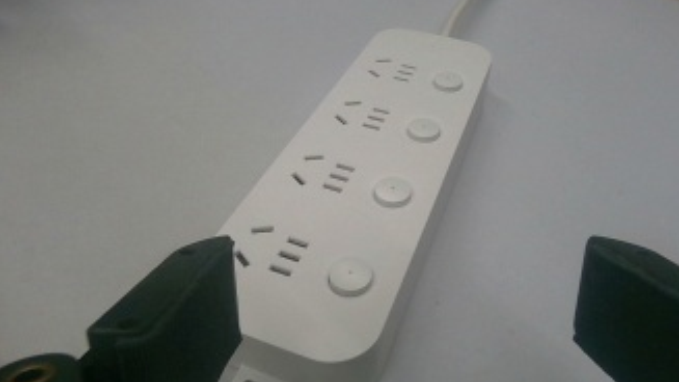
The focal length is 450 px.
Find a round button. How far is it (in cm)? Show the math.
Location: (349, 277)
Opposite edges: (329, 278), (372, 278)
Size in pixels = 372 - 329 = 43 px
Actual size: about 1.4 cm
Depth = focal length * actual size / size in pixels = 450 * 1.4 / 43 = 14.7 cm
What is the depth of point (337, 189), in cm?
17.4
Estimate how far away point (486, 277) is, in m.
0.188
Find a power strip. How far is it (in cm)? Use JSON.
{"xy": [358, 206], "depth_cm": 16.8}
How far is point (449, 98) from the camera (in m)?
0.215
